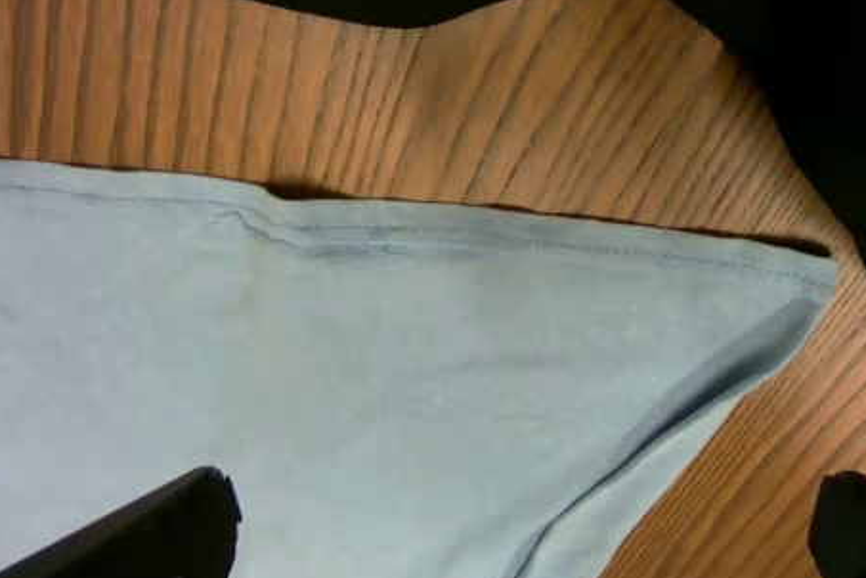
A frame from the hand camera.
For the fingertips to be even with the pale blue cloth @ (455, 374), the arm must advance 122 millimeters.
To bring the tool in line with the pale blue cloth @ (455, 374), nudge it left.
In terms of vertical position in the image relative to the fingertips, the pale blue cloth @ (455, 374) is further up.
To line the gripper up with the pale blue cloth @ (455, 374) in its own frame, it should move 26 millimeters to the left and 58 millimeters down.
